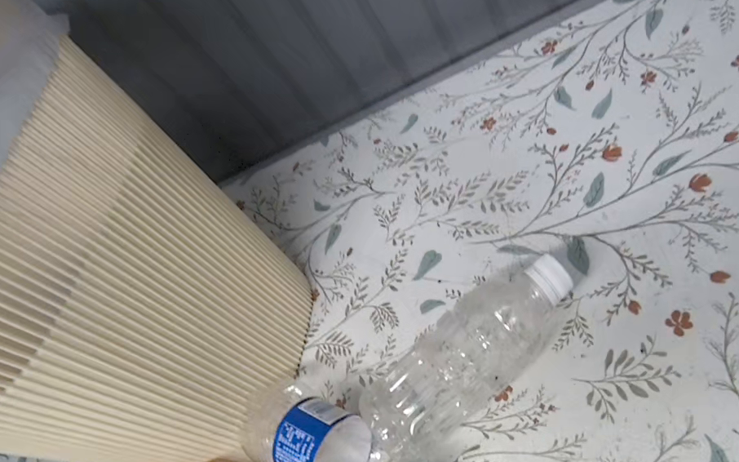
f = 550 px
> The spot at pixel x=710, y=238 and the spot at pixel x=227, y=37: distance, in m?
0.48 metres.
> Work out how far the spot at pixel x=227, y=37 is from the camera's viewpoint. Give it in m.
0.61 metres.
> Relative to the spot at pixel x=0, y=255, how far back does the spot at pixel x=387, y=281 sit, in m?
0.18 metres.
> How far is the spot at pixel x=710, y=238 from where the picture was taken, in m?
0.34 metres.
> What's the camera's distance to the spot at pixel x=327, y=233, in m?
0.56 metres.
